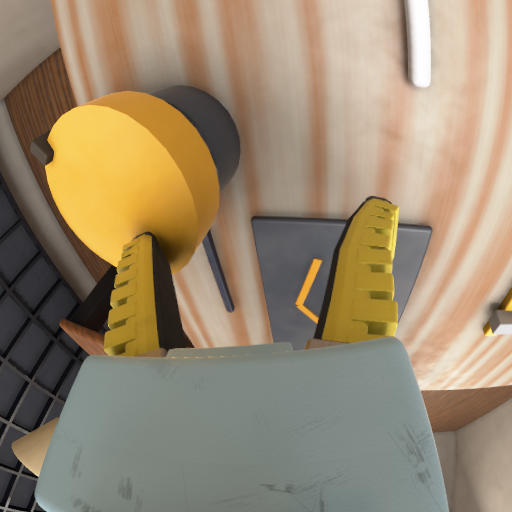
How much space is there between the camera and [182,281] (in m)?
0.34

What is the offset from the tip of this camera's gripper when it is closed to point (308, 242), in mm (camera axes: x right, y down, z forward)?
(46, -1, 90)

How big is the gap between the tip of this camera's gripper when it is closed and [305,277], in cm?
13.3

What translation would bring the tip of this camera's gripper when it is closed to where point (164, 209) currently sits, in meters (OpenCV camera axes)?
(-0.045, -0.012, -0.015)

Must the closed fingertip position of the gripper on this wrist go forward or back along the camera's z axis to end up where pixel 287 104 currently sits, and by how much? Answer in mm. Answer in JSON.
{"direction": "forward", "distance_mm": 22}

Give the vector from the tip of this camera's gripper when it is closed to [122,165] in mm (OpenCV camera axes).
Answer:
(-65, -33, -28)

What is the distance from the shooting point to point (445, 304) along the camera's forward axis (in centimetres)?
24.2

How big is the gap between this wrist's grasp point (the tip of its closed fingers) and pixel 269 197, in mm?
88

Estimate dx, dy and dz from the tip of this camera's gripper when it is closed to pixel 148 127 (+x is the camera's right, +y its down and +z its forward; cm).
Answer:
(-4.7, -4.5, -3.9)

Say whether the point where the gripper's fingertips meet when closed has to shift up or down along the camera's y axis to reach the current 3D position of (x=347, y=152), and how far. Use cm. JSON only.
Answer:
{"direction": "up", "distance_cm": 6.4}

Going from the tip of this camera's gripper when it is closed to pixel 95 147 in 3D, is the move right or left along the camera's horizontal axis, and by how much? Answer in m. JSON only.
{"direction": "left", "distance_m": 0.080}

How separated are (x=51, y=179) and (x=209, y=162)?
0.360ft

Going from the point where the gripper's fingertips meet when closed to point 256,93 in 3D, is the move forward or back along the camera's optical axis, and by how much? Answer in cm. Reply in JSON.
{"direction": "forward", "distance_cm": 2.2}

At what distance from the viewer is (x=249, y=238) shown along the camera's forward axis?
256 millimetres

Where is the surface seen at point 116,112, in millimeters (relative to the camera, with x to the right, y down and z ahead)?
(-63, -64, 96)

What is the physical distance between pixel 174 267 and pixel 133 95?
0.10 meters

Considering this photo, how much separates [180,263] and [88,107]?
102 mm

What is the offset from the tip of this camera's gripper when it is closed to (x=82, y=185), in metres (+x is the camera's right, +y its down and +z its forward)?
(-0.101, -0.030, -0.012)

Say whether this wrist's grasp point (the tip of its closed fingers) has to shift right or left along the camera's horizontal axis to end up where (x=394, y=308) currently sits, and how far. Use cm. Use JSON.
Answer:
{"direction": "right", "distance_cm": 3.7}

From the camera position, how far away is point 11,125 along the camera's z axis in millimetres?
1091
